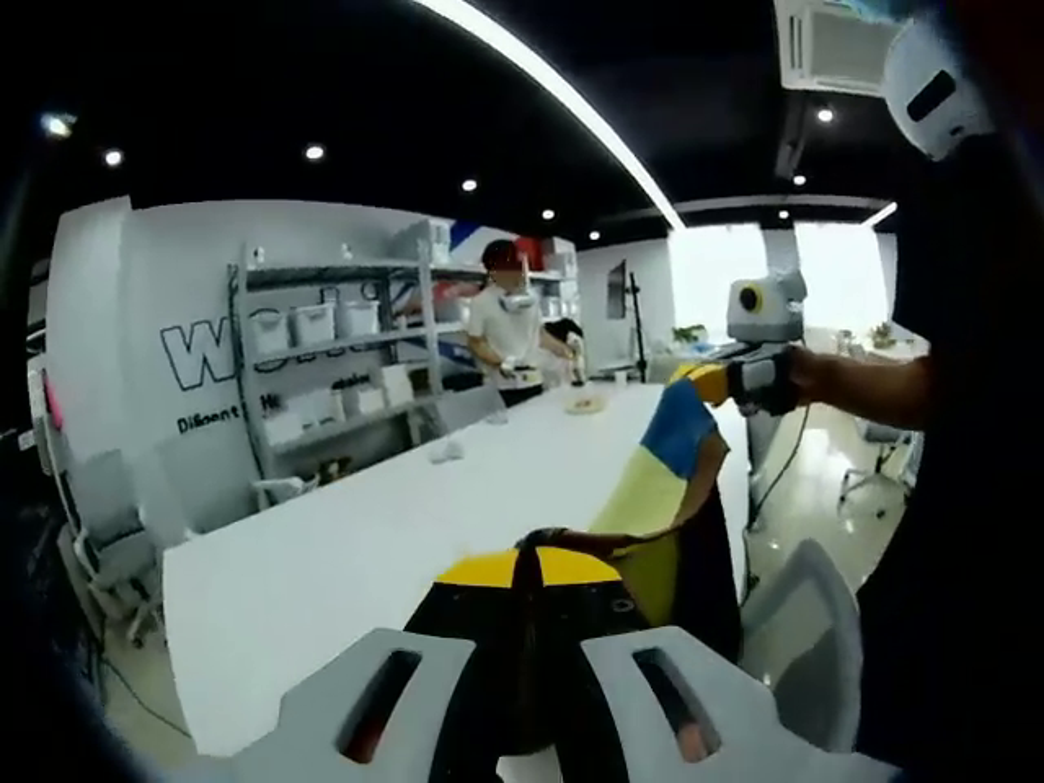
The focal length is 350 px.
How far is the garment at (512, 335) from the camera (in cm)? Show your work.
Real size ≈ 38.3 cm
Endpoints: (475, 337), (539, 335)
Size in pixels = √((539 − 475)² + (337 − 335)²) = 64 px
Distance from the camera = focal length × real size / size in pixels = 350 × 38.3 / 64 = 209.5 cm
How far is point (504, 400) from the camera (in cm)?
204.9
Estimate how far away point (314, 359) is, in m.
2.44
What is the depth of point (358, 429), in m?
2.65
